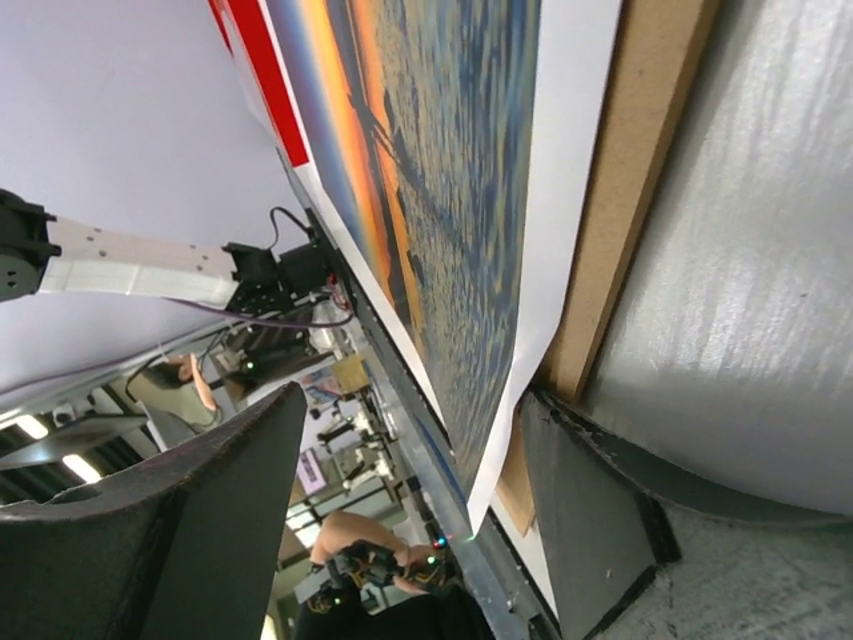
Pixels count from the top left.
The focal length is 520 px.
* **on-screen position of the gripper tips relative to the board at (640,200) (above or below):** below
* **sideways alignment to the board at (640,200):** 34 mm to the right
